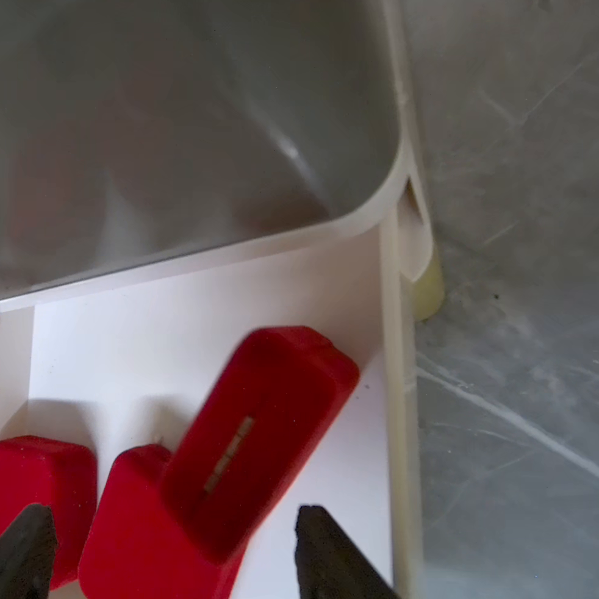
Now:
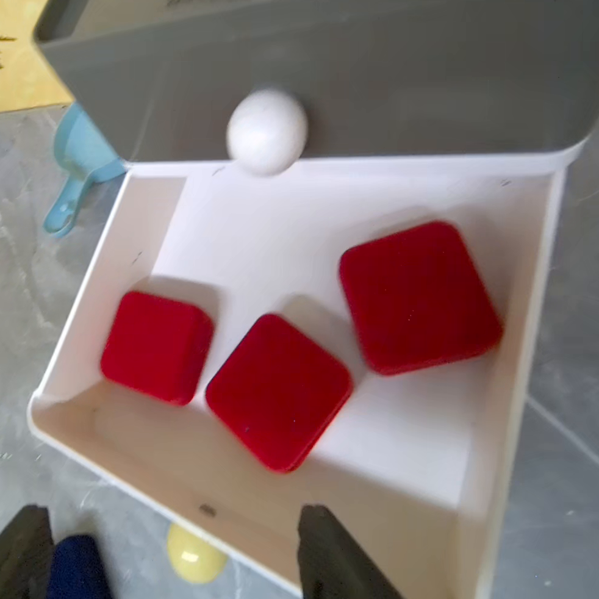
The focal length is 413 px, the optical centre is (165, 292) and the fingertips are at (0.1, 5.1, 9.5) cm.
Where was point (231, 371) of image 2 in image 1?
[96, 546]
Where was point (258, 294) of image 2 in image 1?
[131, 402]
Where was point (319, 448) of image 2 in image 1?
out of view
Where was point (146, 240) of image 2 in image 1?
out of view
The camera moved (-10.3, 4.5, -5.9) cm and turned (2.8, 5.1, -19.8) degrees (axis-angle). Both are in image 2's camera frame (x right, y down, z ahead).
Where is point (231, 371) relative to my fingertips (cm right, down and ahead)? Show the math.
Match in image 1: (96, 546)
Lens distortion: small
Corrected for the turn = (96, 546) rotated by (-2.8, -5.1, 19.8) degrees = (-36, 535)
Shift in x = -36 - 231 = -267 px
Pixels from centre = -36 - 165 = -201 px
Depth = (focal length * move right - pixels from centre * move ahead) / shift = (413 * (-10.3) - (-201) * (-5.9)) / (-267) = (-4253.9 - 1185.9) / (-267) = -5439.8 / (-267) = 20.4 cm
Right of the camera: about 3.3 cm
Down from the camera: about 3.6 cm
From the fingertips = (right, down, depth) - fingertips = (3.3, 3.6, 20.4) - (0.1, 5.1, 9.5) = (3.2, -1.5, 10.9) cm
Between the fingers? no
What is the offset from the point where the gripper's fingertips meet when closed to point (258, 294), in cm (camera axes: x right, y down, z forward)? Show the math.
Match in image 1: (131, 402)
Lens distortion: small
Corrected for the turn = (131, 402) rotated by (-2.8, -5.1, 19.8) degrees = (54, 400)
Shift in x = 54 - 258 = -204 px
Pixels from centre = 54 - 165 = -111 px
Depth = (focal length * move right - pixels from centre * move ahead) / shift = (413 * (-10.3) - (-111) * (-5.9)) / (-204) = (-4253.9 - 654.9) / (-204) = -4908.8 / (-204) = 24.1 cm
Right of the camera = (x - centre x) * depth / focal length = (258 - 165) * 24.1 / 413 = 5.4 cm
Down from the camera = (y - centre y) * depth / focal length = (294 - 292) * 24.1 / 413 = 0.1 cm
From the fingertips = (right, down, depth) - fingertips = (5.4, 0.1, 24.1) - (0.1, 5.1, 9.5) = (5.3, -5.0, 14.6) cm
Between the fingers? no
